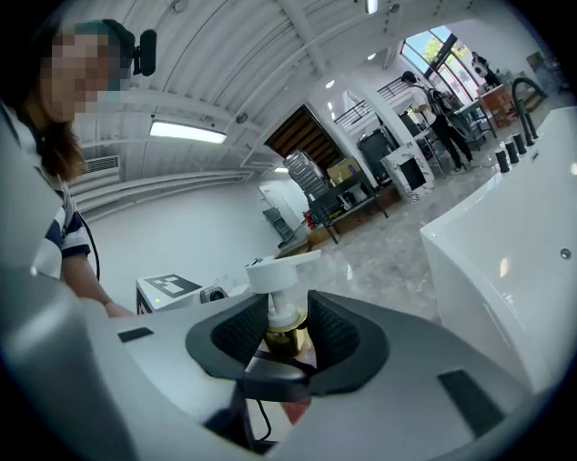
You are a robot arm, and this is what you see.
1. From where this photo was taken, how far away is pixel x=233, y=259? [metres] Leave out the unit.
2.52
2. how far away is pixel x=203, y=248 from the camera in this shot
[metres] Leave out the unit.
2.14
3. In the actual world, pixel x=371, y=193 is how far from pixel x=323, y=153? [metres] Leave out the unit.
2.51
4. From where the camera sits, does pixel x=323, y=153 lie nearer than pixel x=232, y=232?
No
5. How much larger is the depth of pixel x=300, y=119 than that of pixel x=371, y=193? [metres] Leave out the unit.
0.83
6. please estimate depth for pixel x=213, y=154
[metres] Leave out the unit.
2.40
